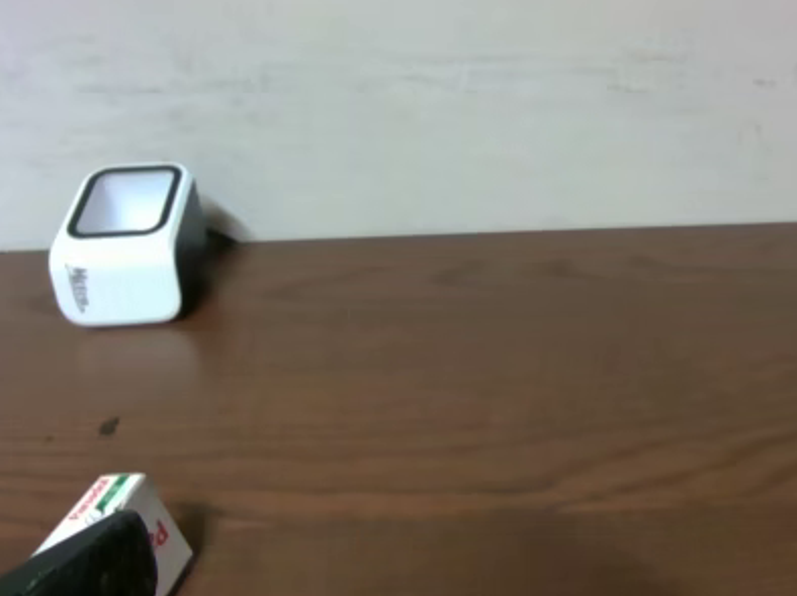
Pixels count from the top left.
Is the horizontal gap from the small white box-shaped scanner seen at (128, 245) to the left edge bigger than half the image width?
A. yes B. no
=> B
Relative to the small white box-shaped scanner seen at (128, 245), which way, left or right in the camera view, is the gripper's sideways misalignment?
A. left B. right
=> B
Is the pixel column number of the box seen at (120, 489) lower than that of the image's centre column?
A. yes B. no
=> A
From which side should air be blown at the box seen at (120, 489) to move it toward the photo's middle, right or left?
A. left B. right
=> A
